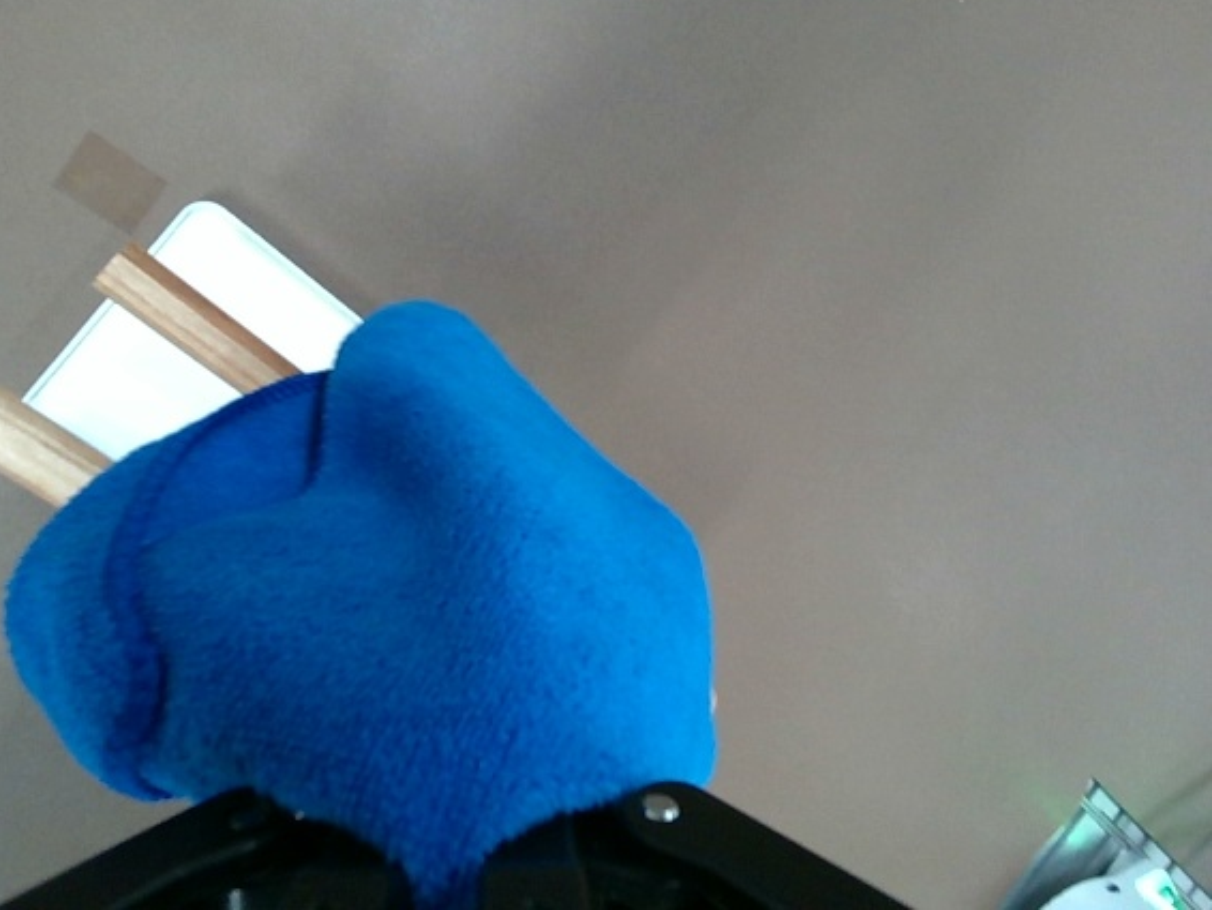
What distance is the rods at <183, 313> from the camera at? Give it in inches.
About 8.2in

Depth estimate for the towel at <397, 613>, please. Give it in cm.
About 10.5cm

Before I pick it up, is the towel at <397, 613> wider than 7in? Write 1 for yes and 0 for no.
0

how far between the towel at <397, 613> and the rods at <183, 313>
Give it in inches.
About 5.3in

